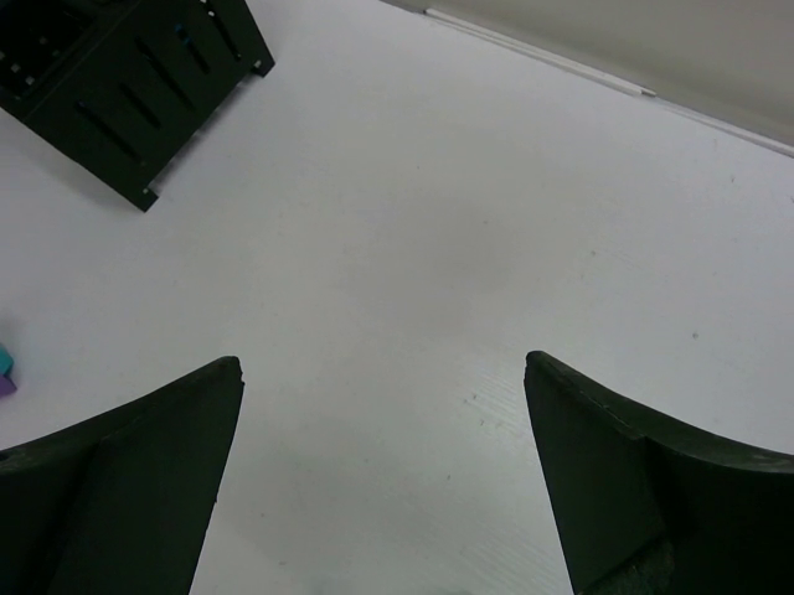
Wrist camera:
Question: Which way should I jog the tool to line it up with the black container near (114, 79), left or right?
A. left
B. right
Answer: A

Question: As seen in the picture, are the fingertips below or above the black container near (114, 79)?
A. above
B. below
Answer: B

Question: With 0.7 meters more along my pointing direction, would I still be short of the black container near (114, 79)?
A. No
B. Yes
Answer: A

